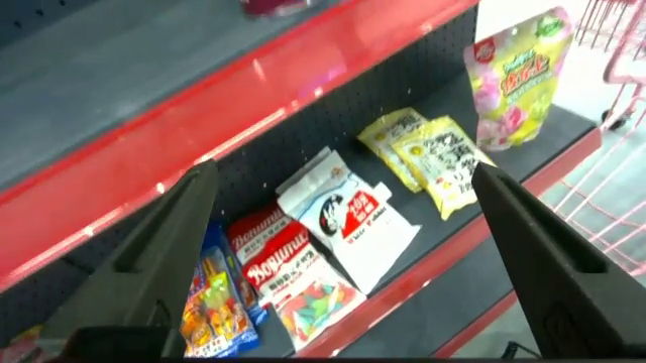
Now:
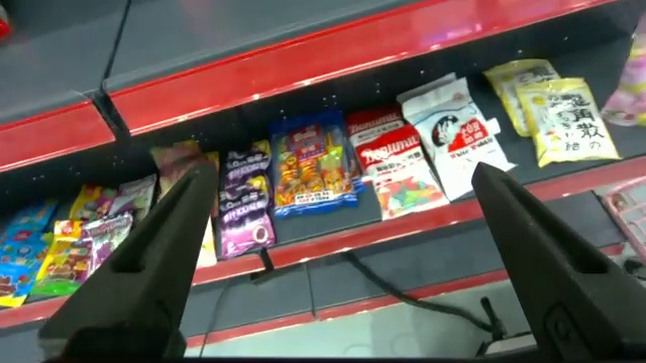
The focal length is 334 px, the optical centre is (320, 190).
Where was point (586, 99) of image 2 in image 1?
[459, 135]
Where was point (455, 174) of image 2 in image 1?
[360, 262]
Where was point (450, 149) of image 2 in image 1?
[345, 234]
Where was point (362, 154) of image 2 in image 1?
[249, 275]
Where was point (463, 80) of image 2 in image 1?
[335, 153]
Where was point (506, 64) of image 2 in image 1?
[374, 122]
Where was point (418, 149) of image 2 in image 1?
[309, 247]
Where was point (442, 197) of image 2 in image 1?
[356, 293]
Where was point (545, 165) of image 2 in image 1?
[449, 217]
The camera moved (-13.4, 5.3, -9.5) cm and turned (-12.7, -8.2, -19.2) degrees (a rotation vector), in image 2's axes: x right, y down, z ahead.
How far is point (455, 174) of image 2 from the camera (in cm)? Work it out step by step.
In image 1: (360, 262)
Lens distortion: small
Without the rotation = (360, 262) rotated by (12.7, 8.2, 19.2) degrees = (393, 206)
Disparity in x = 393 - 455 = -62 px
Pixels from centre = 393 - 320 = 73 px
Depth = (focal length × move right - pixels from centre × move ahead) / disparity = (334 × (-13.4) - 73 × (-9.5)) / (-62) = (-4475.6 - (-693.5)) / (-62) = -3782.1 / (-62) = 61.0 cm
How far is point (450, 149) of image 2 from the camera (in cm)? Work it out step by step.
In image 1: (345, 234)
Lens distortion: small
Without the rotation = (345, 234) rotated by (12.7, 8.2, 19.2) degrees = (389, 175)
Disparity in x = 389 - 450 = -61 px
Pixels from centre = 389 - 320 = 69 px
Depth = (focal length × move right - pixels from centre × move ahead) / disparity = (334 × (-13.4) - 69 × (-9.5)) / (-61) = (-4475.6 - (-655.5)) / (-61) = -3820.1 / (-61) = 62.6 cm
